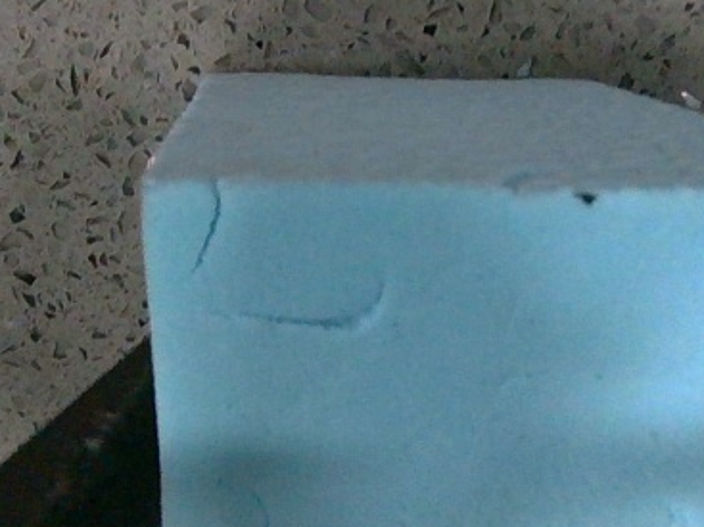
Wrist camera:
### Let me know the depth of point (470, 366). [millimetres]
56mm.

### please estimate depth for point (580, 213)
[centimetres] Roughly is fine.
5cm.

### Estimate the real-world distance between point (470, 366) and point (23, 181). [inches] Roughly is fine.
3in.

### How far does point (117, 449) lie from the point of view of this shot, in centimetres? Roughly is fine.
8cm.

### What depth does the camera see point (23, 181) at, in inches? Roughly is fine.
4in.

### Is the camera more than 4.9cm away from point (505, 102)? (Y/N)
Y.

